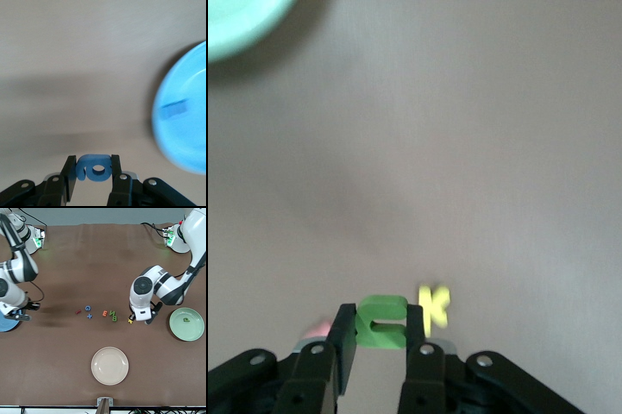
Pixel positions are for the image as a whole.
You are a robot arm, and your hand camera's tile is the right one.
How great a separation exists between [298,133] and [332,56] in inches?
2.35

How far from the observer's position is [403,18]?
231 millimetres

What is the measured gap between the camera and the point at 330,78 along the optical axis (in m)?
0.237

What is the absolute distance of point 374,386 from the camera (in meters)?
0.255

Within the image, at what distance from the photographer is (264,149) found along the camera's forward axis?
24.4 cm

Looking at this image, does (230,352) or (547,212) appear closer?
(547,212)

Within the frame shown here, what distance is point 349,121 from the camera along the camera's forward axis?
23.9cm

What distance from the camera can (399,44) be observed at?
233 millimetres

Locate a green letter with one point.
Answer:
(381, 321)

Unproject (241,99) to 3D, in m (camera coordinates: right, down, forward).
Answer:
(-0.128, -0.080, 0.241)

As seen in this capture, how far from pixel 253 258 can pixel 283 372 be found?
16.6 cm

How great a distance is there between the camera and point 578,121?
9.11 inches

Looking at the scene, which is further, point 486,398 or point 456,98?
point 456,98

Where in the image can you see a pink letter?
(319, 329)

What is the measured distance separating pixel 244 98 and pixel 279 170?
59mm

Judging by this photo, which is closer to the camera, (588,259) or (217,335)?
(588,259)

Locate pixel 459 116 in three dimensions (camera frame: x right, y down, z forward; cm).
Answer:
(3.1, -6.3, 23.5)

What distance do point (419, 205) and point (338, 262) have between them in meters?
0.074

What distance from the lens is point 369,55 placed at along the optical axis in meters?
0.234
